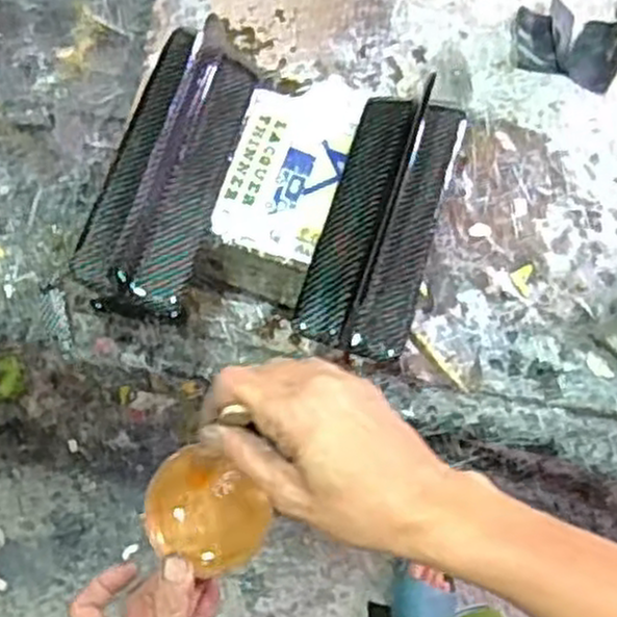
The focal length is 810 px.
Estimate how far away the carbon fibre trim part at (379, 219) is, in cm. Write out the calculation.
Opposite edges: (433, 76), (357, 357)
Real span ≈ 24.6 cm
Span in pixels = √((433 - 357)² + (357 - 76)²) = 291 px
Depth = focal length · real span / span in pixels = 810 · 24.6 / 291 = 68.5 cm
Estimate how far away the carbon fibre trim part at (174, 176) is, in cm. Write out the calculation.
Opposite edges: (205, 40), (114, 313)
Real span ≈ 24.6 cm
Span in pixels = √((205 - 114)² + (313 - 40)²) = 288 px
Depth = focal length · real span / span in pixels = 810 · 24.6 / 288 = 69.2 cm
